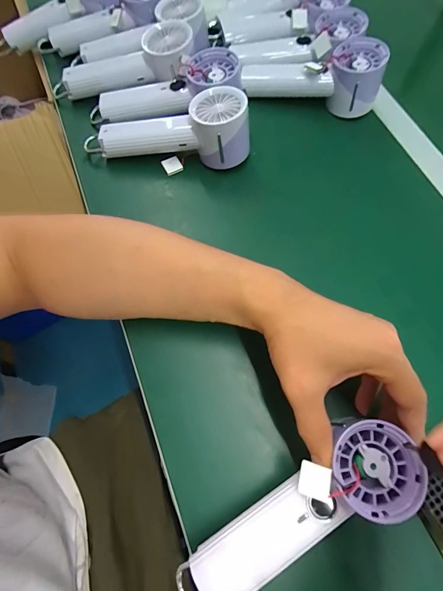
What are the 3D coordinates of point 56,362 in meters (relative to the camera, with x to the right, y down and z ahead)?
(-0.522, 0.213, 1.005)

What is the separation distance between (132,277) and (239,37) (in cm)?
40.9

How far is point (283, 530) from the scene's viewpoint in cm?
21.9

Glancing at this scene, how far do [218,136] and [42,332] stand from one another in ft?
2.915

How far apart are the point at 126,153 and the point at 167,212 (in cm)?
8.6

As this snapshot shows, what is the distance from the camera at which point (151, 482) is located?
38.9 centimetres

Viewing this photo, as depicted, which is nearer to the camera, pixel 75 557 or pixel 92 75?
pixel 75 557

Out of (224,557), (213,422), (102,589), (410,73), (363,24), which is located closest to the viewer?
(224,557)

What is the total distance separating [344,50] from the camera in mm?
380

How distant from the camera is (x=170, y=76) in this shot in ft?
1.229

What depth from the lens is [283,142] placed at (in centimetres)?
39.7

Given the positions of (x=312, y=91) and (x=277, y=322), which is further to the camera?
(x=312, y=91)

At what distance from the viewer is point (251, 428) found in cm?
27.9

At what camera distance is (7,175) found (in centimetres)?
46.6

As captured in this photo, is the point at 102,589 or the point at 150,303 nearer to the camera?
the point at 150,303

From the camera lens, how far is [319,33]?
0.393 meters

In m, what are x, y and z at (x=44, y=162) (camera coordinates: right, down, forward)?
(-0.264, -0.198, 0.474)

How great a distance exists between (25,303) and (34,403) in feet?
2.926

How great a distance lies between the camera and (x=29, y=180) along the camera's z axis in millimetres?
483

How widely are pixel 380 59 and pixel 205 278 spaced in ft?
1.149

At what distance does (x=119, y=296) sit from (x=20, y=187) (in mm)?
358

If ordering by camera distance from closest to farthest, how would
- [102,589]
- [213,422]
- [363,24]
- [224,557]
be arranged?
[224,557] → [213,422] → [102,589] → [363,24]

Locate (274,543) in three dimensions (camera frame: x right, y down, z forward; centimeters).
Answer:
(3.6, 17.0, 21.7)
